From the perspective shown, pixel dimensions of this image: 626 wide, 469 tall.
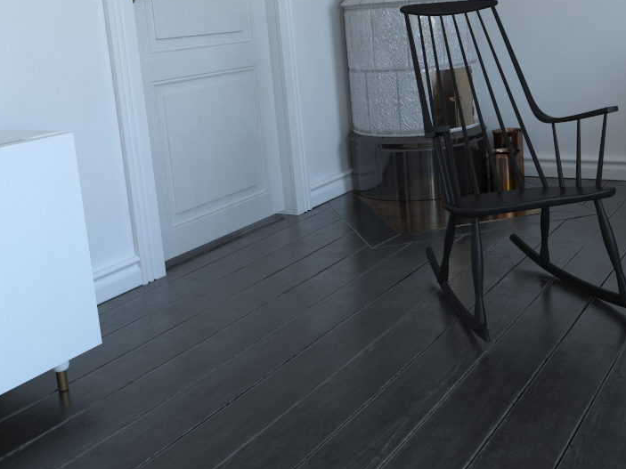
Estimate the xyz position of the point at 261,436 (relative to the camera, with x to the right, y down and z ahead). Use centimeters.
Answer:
(-12, 48, 199)

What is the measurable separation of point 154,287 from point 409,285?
3.26ft

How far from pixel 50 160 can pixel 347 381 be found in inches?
39.2

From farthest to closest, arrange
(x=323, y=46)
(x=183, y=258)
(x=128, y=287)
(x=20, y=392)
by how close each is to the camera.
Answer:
(x=323, y=46), (x=183, y=258), (x=128, y=287), (x=20, y=392)

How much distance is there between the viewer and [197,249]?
141 inches

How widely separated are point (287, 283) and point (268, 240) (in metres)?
0.60

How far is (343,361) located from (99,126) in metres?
1.32

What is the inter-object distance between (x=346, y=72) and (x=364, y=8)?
0.49 metres

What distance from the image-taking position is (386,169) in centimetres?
405

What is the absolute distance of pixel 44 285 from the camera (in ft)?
7.05

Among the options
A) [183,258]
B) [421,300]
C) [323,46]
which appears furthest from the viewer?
[323,46]

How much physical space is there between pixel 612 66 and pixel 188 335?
8.61 feet

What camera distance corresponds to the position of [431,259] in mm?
2917

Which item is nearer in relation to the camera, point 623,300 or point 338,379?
point 338,379

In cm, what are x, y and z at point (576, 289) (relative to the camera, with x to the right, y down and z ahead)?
(90, 19, 267)

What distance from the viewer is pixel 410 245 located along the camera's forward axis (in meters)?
3.33

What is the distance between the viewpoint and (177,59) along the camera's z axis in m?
3.30

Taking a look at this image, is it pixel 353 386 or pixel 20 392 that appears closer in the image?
pixel 353 386

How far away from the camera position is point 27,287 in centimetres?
211

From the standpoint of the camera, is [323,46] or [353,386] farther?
[323,46]

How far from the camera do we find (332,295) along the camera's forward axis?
2.86 meters

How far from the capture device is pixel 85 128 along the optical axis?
2.89 m

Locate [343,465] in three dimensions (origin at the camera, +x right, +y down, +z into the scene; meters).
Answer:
(0.07, 0.51, 1.83)
